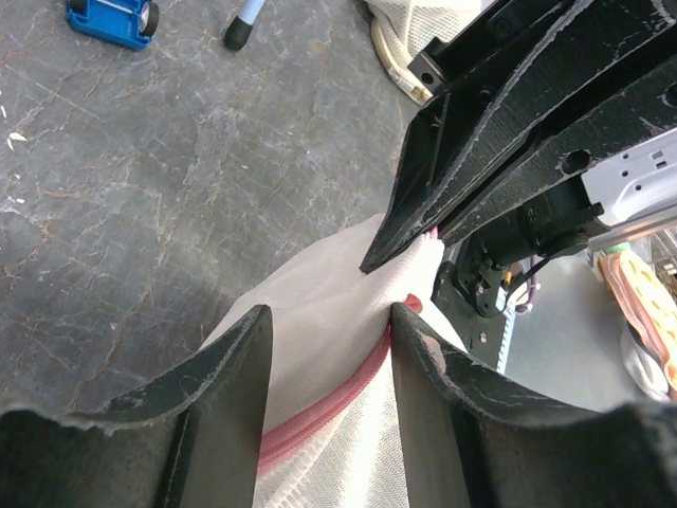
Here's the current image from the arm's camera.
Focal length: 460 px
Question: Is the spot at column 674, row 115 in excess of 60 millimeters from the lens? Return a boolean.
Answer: True

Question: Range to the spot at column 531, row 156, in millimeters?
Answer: 153

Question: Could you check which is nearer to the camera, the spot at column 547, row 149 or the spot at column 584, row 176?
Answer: spot at column 547, row 149

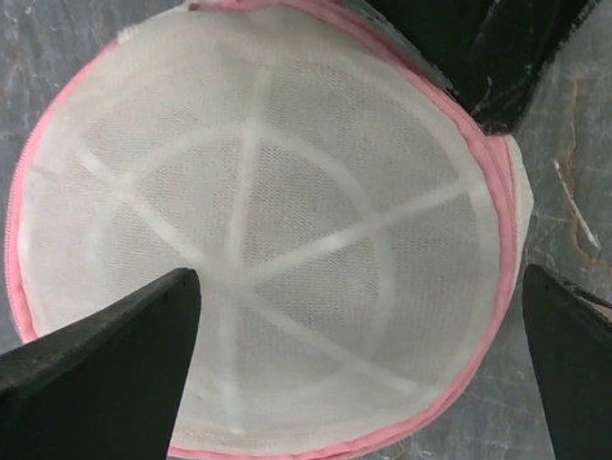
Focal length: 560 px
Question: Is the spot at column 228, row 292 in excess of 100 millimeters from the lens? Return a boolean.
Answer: True

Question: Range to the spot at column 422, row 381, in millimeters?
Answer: 168

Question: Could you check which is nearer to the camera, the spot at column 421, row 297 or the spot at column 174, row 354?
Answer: spot at column 174, row 354

